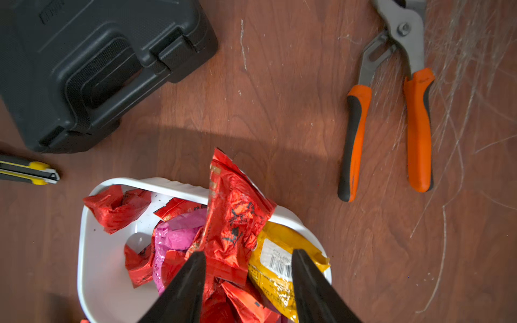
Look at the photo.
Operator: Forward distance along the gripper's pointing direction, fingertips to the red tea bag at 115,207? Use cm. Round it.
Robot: Approximately 8 cm.
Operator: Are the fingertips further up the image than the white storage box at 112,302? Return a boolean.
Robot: True.
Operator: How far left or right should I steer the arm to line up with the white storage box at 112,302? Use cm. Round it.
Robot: Left 16 cm.
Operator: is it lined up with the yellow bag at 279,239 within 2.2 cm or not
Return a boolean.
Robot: False
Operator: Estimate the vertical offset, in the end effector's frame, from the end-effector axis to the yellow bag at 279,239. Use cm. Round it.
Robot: Down 3 cm.
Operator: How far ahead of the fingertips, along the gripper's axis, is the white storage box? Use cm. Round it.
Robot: Approximately 5 cm.
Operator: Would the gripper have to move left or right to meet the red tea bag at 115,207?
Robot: Left.
